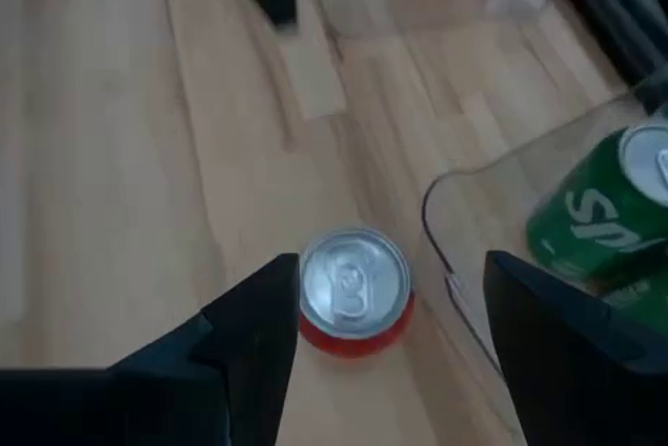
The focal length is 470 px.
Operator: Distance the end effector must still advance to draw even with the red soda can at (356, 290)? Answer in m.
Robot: 0.092
